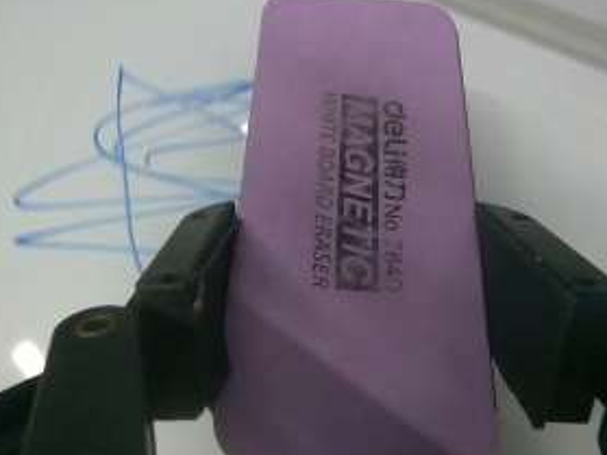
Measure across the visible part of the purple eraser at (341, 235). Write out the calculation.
Physical size ~ 4.6 cm
Edges: (240, 229), (474, 243)
Apparent size = sqrt((474 - 240)**2 + (243 - 229)**2) = 234 px
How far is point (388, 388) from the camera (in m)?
0.082
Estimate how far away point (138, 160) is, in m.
0.172
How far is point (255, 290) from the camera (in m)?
0.088
